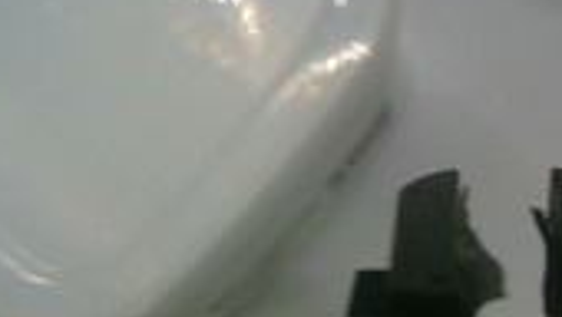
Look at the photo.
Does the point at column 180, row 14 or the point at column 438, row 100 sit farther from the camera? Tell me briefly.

The point at column 438, row 100, by depth.

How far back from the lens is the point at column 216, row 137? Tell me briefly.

Estimated at 15.1 cm.

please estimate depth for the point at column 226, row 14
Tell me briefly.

15.7 cm or so.

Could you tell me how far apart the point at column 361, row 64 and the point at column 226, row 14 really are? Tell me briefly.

Estimated: 3.0 cm.

